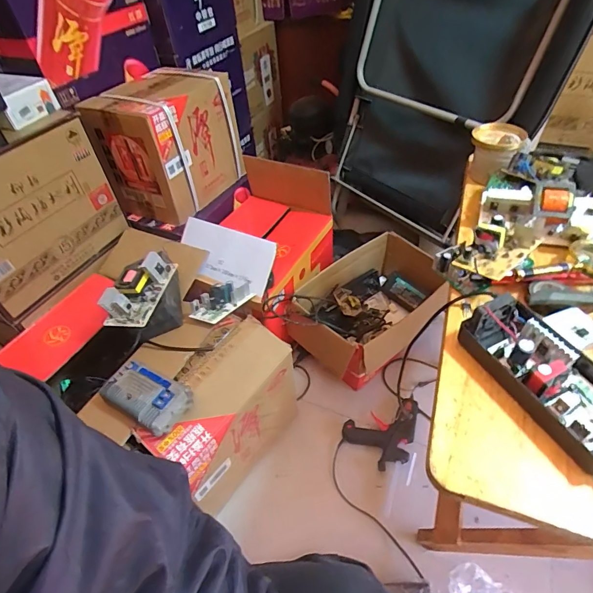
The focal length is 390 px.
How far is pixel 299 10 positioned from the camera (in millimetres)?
1443

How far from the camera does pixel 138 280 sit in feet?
2.541

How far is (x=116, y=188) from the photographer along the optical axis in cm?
100.4

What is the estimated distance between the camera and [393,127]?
113.7 cm

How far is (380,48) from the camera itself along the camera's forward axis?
112.1cm

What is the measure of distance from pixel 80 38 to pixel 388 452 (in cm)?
112.0

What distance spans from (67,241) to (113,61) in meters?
0.450

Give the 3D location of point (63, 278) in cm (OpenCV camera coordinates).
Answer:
(-54.2, -4.3, 90.3)

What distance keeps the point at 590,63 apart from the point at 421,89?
434mm

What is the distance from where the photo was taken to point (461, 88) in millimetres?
1065

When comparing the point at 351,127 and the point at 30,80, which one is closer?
the point at 30,80

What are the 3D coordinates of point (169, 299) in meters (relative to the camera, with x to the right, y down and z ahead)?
(-0.260, 0.006, 0.794)

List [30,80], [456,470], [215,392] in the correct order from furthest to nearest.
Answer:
[30,80]
[215,392]
[456,470]

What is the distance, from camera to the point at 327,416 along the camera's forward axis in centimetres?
97.8

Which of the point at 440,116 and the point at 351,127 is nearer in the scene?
the point at 440,116

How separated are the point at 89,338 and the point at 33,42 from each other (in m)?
0.613

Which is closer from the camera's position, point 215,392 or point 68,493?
point 68,493

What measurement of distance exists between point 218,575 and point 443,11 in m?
1.258

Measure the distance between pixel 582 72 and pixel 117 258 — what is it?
1342 mm

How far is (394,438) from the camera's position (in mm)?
908

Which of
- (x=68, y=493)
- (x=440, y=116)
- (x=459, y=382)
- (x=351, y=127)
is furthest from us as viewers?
(x=351, y=127)

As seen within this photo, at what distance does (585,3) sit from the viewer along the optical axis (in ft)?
2.287

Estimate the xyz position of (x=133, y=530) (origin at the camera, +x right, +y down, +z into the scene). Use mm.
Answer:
(-93, 134, 220)
